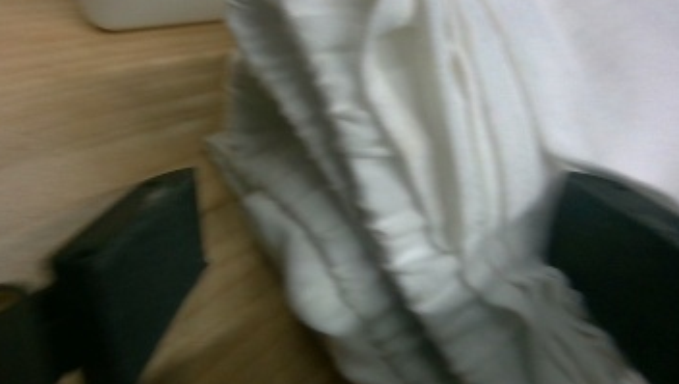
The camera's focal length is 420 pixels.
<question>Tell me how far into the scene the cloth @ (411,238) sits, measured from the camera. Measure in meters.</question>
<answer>0.074</answer>
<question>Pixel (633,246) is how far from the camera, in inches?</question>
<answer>2.6</answer>
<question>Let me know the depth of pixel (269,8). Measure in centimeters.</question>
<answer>7.4</answer>
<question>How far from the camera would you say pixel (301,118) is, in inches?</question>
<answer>3.0</answer>
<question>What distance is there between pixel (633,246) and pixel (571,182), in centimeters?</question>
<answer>1.5</answer>
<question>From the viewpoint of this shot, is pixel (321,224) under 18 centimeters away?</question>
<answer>Yep</answer>
